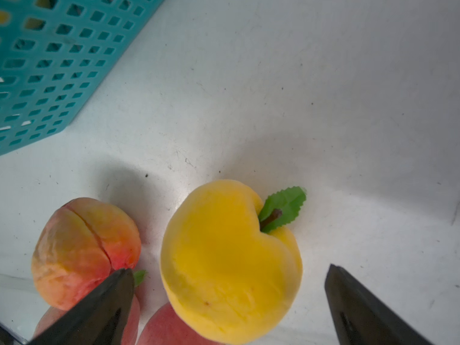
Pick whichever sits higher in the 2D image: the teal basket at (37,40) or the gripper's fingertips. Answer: In the 2D image, the teal basket at (37,40) appears higher than the gripper's fingertips.
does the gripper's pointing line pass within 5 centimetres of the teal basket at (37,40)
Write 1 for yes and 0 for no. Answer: 0
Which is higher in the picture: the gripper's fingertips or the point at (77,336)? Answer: The gripper's fingertips are higher in the picture.
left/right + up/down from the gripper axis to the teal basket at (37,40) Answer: The gripper should go 86 millimetres left and 94 millimetres up.
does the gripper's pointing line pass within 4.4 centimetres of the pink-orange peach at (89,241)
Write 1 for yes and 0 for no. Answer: 0
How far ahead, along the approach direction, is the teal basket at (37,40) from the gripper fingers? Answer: Still 40 millimetres.
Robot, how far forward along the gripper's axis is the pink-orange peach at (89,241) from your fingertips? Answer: About 37 millimetres.
